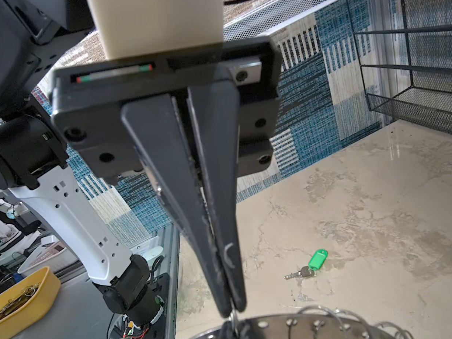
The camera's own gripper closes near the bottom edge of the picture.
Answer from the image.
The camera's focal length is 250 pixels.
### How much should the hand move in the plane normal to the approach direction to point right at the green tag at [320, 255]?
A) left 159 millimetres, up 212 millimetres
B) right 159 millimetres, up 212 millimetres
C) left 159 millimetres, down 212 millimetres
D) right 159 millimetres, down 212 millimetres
D) right 159 millimetres, down 212 millimetres

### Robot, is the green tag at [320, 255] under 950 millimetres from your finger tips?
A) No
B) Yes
B) Yes

